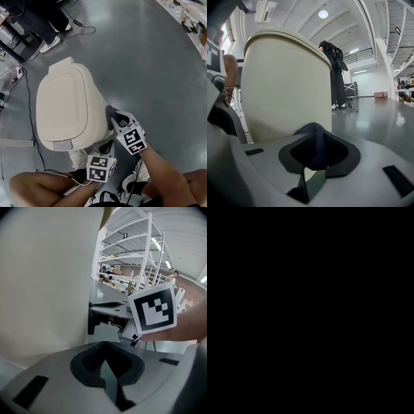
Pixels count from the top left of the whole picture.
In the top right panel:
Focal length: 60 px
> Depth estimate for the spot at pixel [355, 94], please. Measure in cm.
204.3 cm
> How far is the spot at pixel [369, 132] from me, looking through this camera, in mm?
276 mm
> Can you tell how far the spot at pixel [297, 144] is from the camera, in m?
0.068 m
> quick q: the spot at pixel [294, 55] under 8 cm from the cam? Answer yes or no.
No
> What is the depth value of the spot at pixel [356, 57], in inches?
125.3 in
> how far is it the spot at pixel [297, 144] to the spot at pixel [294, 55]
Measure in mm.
151 mm
